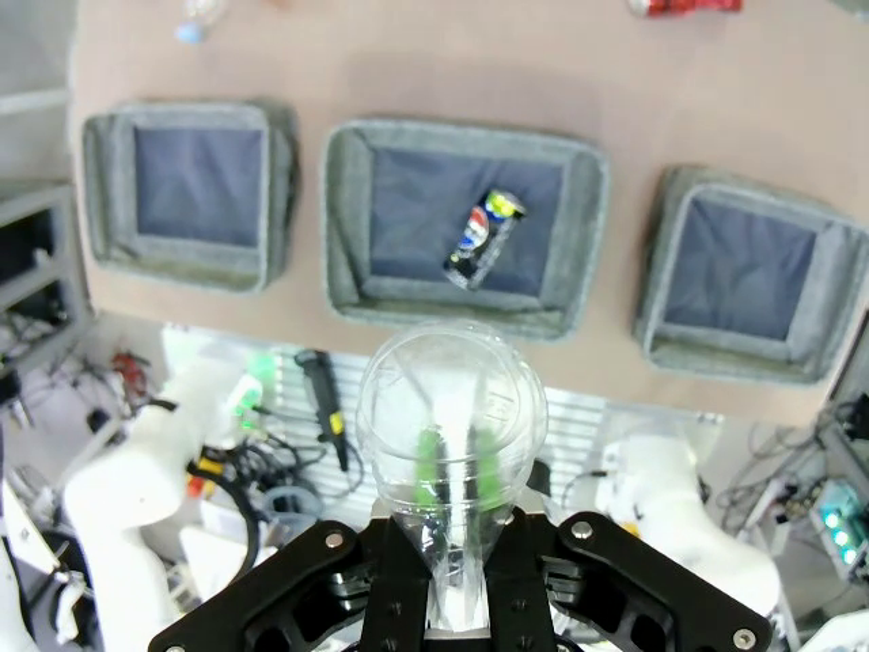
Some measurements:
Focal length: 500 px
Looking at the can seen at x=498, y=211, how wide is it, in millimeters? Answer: ~44 mm.
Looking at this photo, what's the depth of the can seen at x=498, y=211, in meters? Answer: ~0.507 m.
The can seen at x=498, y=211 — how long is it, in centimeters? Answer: ~11.8 cm.
